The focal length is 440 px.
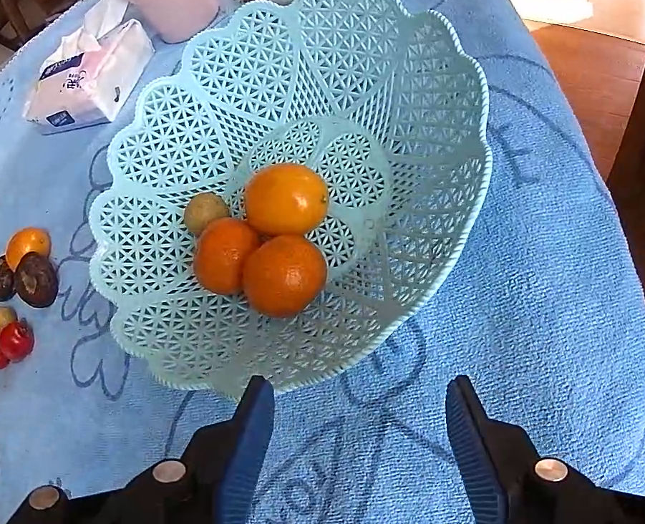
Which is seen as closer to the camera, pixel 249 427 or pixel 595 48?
pixel 249 427

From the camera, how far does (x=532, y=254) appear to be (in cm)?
16.3

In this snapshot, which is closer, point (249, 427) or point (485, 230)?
point (249, 427)

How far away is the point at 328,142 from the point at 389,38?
2.63 inches

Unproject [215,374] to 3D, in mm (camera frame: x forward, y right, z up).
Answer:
(179, -46, -47)

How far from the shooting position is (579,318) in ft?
0.482

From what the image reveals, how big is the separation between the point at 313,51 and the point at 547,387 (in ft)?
0.694

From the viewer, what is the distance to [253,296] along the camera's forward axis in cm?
19.5

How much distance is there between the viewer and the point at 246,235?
0.688 ft

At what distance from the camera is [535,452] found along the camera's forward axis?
79 mm

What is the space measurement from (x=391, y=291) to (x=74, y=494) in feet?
0.779

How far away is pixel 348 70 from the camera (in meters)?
0.229

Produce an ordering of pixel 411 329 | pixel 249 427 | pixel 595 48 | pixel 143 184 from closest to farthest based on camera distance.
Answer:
1. pixel 249 427
2. pixel 411 329
3. pixel 143 184
4. pixel 595 48

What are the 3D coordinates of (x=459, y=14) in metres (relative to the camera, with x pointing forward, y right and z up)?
(0.239, 0.084, 0.159)

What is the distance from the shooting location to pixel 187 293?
0.755 feet

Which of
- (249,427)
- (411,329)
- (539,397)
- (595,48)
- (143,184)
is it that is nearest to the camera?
(249,427)

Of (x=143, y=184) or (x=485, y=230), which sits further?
(x=143, y=184)

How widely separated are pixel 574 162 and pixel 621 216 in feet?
2.694

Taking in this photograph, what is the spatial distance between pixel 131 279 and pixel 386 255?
0.448 feet

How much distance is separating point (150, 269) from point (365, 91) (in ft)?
0.504

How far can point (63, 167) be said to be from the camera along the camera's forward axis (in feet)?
1.117

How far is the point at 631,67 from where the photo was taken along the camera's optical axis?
994 millimetres

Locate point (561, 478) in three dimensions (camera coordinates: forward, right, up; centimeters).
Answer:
(6.7, 4.5, -4.1)
